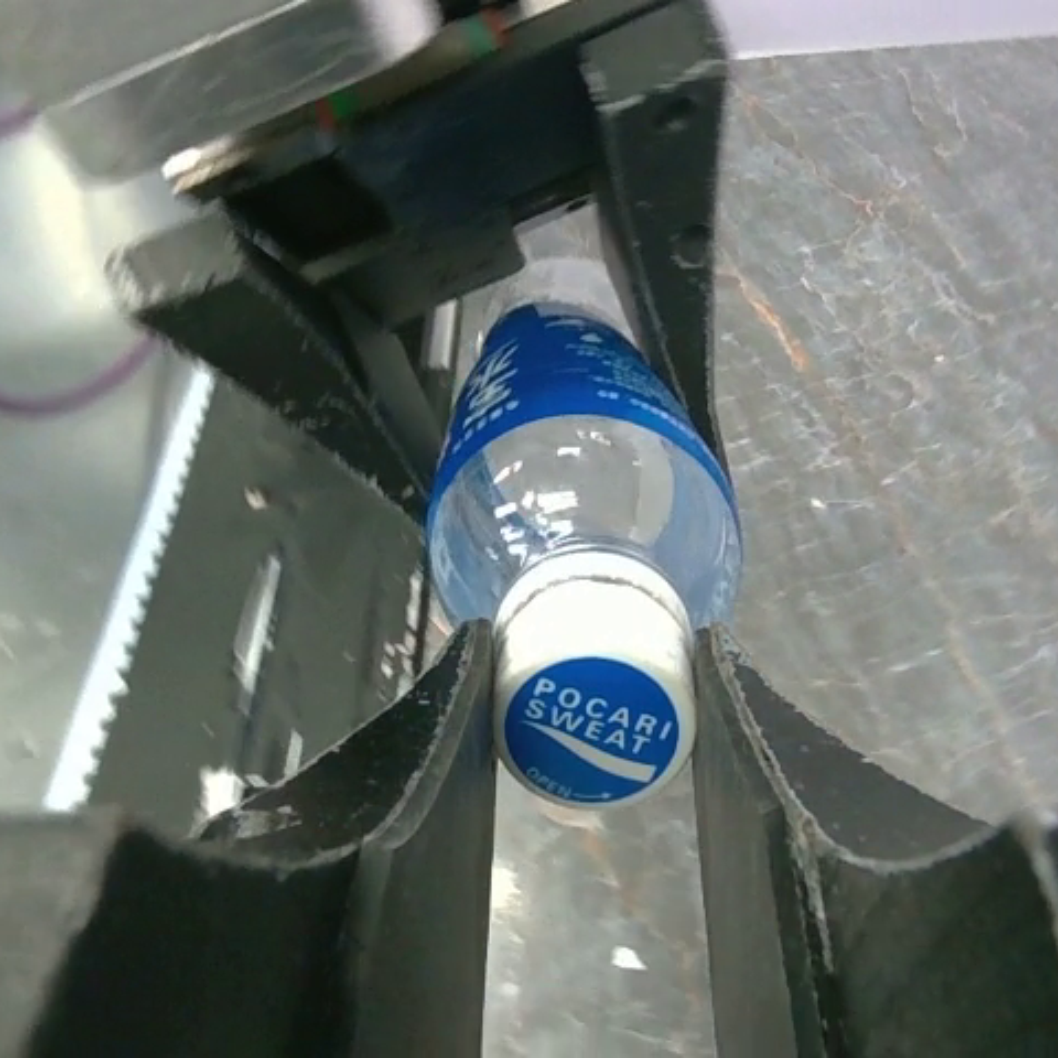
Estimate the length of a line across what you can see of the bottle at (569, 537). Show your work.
True size ≈ 5.6 cm
Edges: (438, 587), (726, 478)
Size in the image = sqrt((726 - 438)^2 + (587 - 478)^2) = 308 px
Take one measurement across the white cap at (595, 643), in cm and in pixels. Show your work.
True size ≈ 3.6 cm
Edges: (595, 552), (595, 807)
Size in the image = 807 - 552 = 255 px
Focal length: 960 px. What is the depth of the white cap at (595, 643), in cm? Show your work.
Depth = focal length * true size / size in the image = 960 * 3.6 / 255 = 13.6 cm
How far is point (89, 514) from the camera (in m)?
0.420
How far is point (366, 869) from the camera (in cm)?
5.5
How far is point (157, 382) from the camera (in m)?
0.468
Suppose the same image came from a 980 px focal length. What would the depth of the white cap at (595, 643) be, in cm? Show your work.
Depth = focal length * true size / size in the image = 980 * 3.6 / 255 = 13.8 cm
